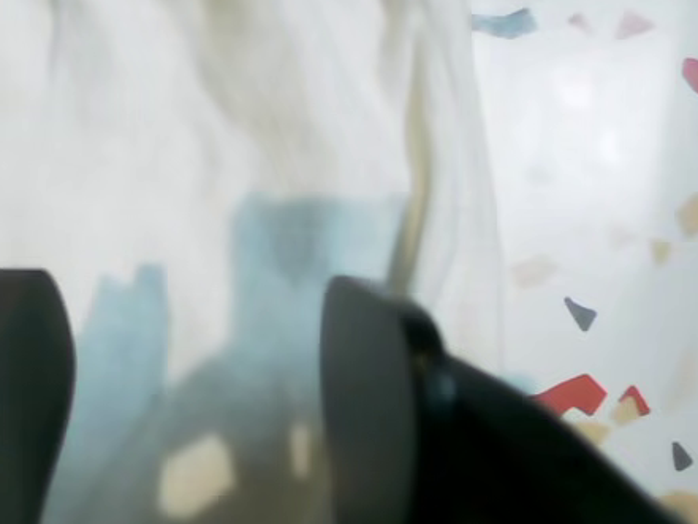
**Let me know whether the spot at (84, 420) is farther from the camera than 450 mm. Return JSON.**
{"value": false}

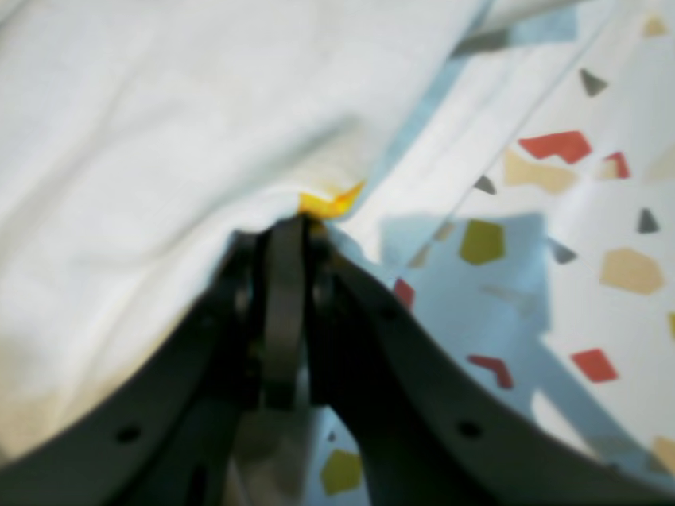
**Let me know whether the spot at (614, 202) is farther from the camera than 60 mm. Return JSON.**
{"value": true}

